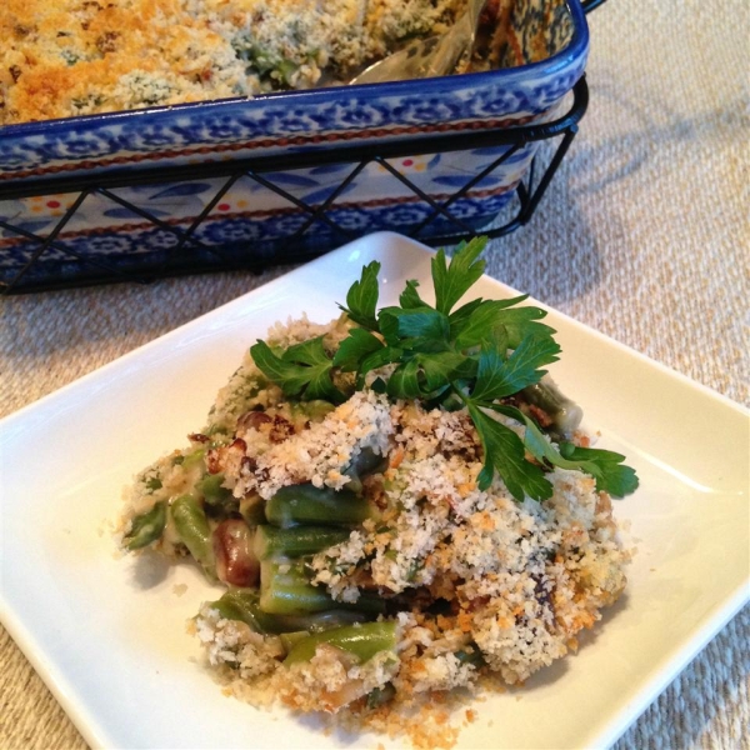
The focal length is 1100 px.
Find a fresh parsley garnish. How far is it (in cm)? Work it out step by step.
Pixel: (453, 369)
Edges: (258, 343), (636, 478)
Span in the image = sqrt((636 - 258)^2 + (478 - 343)^2) = 401 px
Physical span ≈ 8.8 cm
Distance from the camera = focal length * physical span / span in the image = 1100 * 8.8 / 401 = 24.1 cm
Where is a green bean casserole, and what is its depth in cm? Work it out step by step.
Pixel: (390, 509)
Edges: (191, 625), (578, 411)
Span in the image = sqrt((578 - 191)^2 + (625 - 411)^2) = 442 px
Physical span ≈ 9.2 cm
Distance from the camera = focal length * physical span / span in the image = 1100 * 9.2 / 442 = 22.9 cm
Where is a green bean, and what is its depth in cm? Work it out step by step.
Pixel: (279, 623)
Edges: (210, 605), (363, 621)
Span in the image = sqrt((363 - 210)^2 + (621 - 605)^2) = 154 px
Physical span ≈ 3.2 cm
Distance from the camera = focal length * physical span / span in the image = 1100 * 3.2 / 154 = 22.9 cm
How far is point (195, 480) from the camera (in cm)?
24.9
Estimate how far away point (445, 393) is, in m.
0.24
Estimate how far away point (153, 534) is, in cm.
24.3
